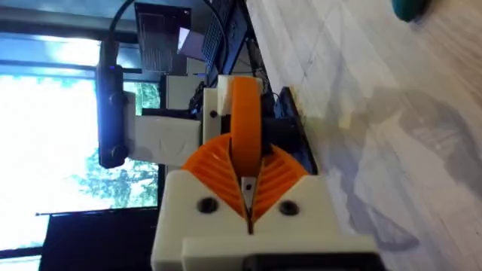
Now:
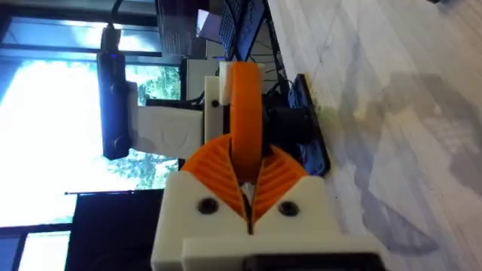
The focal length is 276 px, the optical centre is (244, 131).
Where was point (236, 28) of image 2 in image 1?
[219, 45]
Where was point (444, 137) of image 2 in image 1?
[423, 140]
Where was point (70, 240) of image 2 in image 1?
[40, 265]
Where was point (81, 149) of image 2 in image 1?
[53, 168]
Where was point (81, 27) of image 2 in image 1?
[55, 42]
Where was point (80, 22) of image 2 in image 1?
[55, 37]
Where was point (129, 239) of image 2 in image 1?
[105, 261]
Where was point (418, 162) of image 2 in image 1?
[401, 164]
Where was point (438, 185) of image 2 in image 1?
[420, 183]
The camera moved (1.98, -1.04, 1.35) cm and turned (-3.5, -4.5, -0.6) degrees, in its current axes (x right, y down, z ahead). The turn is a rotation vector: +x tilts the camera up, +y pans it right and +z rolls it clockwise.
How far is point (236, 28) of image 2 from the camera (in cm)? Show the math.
Match in image 1: (219, 45)
Lens distortion: small
Corrected for the turn = (219, 45) rotated by (3.5, 4.5, 0.6) degrees = (241, 26)
Parallax in x = 241 - 236 = 5 px, too small to triangulate
Depth ~ 108.3 cm
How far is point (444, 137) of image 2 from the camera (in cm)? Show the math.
Match in image 1: (423, 140)
Lens distortion: small
Corrected for the turn = (423, 140) rotated by (3.5, 4.5, 0.6) degrees = (455, 125)
Parallax in y = 125 - 137 = -12 px
Pixels from centre = 125 - 131 = -6 px
Depth = (focal length * move down - pixels from centre * move ahead) / parallax = (276 * (-1.04) - (-6) * 1.35) / (-12) = (-287.04 - (-8.1)) / (-12) = -278.94 / (-12) = 23.2 cm
